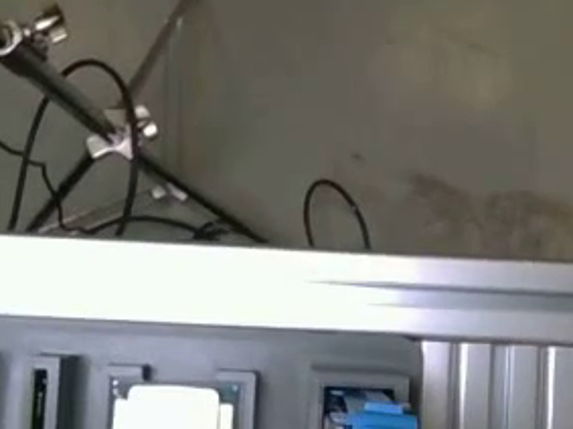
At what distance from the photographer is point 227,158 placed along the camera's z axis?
122.4 cm

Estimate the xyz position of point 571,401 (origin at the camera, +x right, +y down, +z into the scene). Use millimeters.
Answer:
(127, 83, 341)

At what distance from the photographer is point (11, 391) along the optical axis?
342mm

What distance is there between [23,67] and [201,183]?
0.637 meters

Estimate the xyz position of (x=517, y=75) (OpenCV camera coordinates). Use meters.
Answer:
(0.360, -0.215, 1.238)

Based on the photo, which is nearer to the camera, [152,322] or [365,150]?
[152,322]

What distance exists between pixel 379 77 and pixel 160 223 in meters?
0.401

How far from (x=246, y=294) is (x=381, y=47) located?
957 mm

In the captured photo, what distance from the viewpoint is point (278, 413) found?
0.338 metres

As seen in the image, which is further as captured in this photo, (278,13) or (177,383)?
(278,13)

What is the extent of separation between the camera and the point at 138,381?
33.4 centimetres

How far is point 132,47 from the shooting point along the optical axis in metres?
1.258

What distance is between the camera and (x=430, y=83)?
1238 millimetres

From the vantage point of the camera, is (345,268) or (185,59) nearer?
(345,268)

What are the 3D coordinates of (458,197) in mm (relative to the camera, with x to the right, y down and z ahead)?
(263, -26, 1209)

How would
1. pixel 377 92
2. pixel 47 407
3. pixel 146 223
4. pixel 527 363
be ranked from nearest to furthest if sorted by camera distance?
pixel 47 407, pixel 527 363, pixel 146 223, pixel 377 92

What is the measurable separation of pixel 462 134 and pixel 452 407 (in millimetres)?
927

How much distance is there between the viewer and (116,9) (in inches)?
49.99

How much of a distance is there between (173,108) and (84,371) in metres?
0.928

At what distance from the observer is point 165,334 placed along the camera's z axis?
34.8 centimetres

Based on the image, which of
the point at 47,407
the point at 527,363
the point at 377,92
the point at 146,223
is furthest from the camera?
the point at 377,92

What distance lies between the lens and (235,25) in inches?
49.58

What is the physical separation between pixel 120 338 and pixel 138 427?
4.1cm
